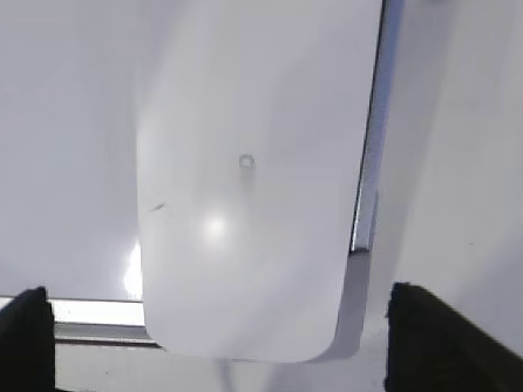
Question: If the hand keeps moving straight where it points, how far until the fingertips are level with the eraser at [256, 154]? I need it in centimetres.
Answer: 5.1 cm

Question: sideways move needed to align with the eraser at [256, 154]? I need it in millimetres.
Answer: Right: 12 mm

